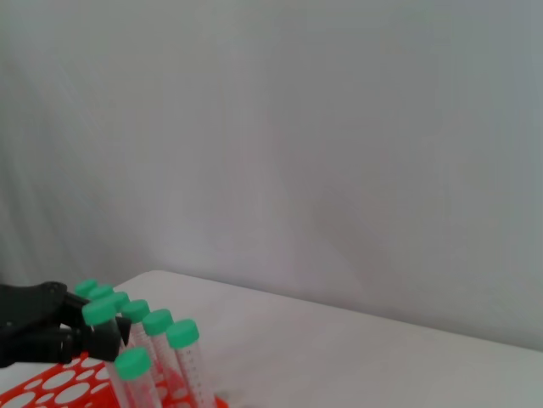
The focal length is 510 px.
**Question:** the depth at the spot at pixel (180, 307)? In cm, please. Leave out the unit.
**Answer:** 67.7

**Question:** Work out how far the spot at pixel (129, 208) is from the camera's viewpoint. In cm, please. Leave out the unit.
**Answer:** 81.4

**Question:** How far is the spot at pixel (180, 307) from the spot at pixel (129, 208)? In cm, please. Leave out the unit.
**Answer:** 21.6

